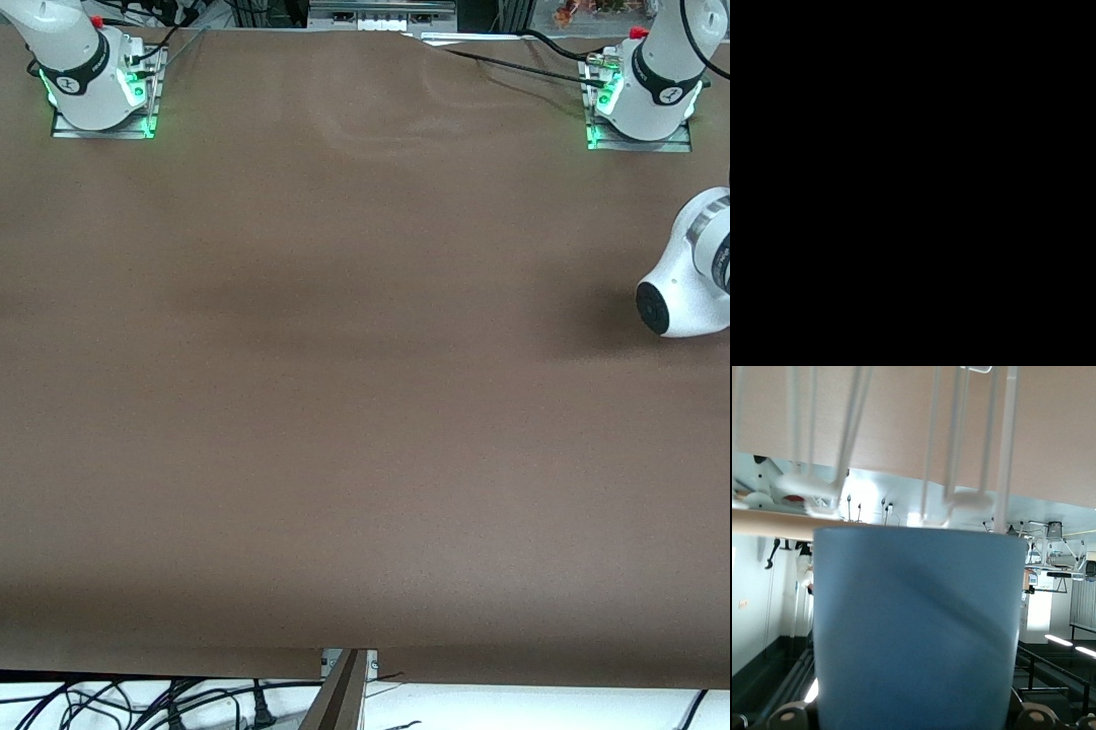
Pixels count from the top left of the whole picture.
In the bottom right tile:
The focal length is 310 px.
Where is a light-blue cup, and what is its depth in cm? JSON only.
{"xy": [915, 637], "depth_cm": 8.9}
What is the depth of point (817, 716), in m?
0.116
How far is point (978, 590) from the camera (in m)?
0.092
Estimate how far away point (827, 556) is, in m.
0.095
